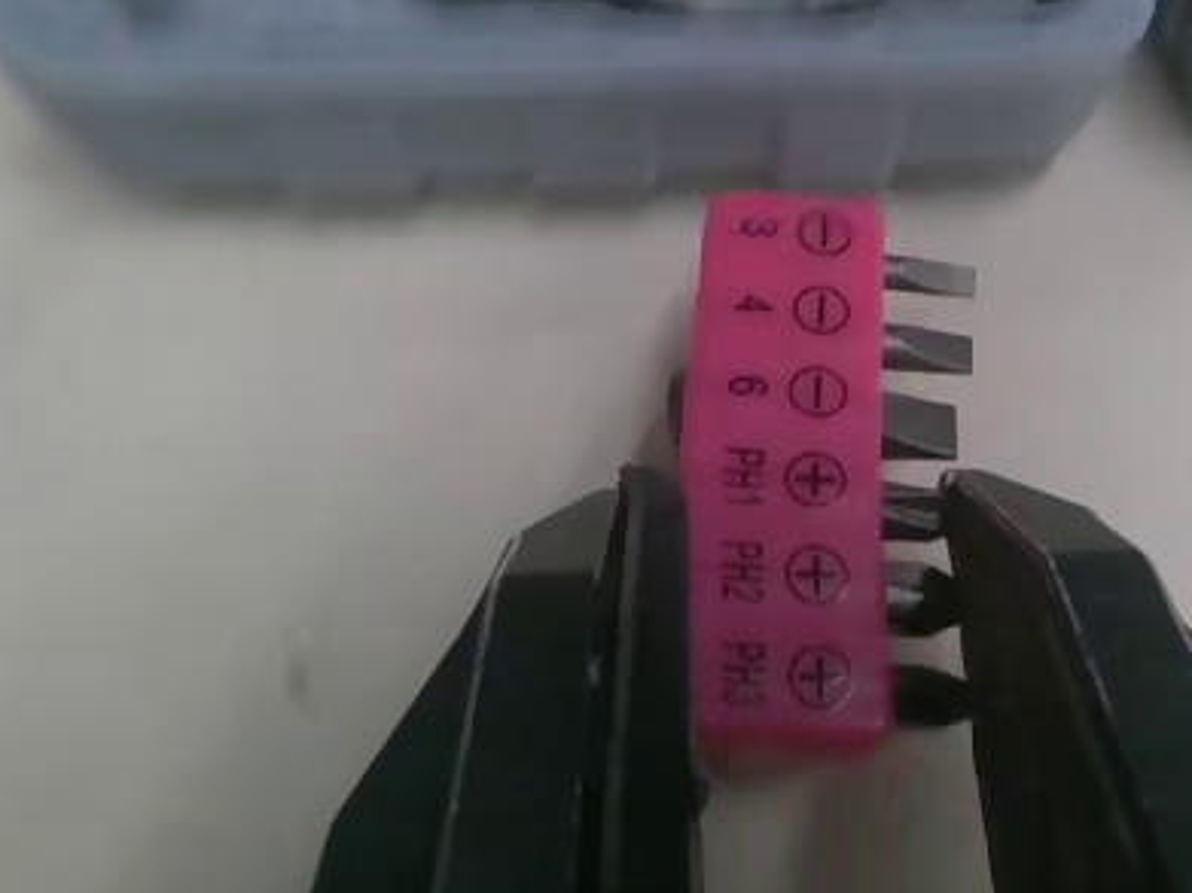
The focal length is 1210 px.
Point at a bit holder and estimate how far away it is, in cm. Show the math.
Pixel: (791, 452)
Edges: (816, 756), (830, 199)
Apparent size = √((830 − 816)² + (756 − 199)²) = 557 px
True size ≈ 4.7 cm
Depth = focal length × true size / apparent size = 1210 × 4.7 / 557 = 10.2 cm
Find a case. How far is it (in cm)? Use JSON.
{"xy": [519, 123], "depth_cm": 11.7}
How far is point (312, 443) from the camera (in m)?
0.113
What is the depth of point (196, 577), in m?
0.106
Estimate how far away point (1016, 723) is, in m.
0.079
